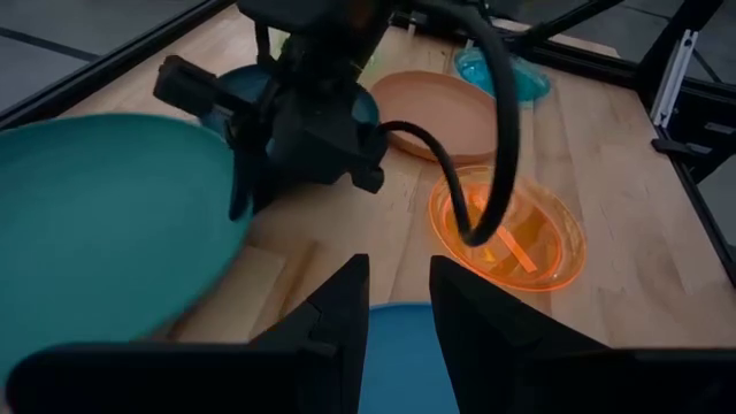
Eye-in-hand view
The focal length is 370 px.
Of the orange plate at <530, 259> and the blue plate at <407, 386>, which one is farther from the gripper's fingertips?
1) the blue plate 2) the orange plate
2)
In the photo, is the orange plate at <530, 259> further right or further left than the teal plate at <121, 237>?
1) right 2) left
1)
To get the teal plate at <121, 237> onto the blue plate at <407, 386>, is the required image direction down or up?
1) up 2) down
2)
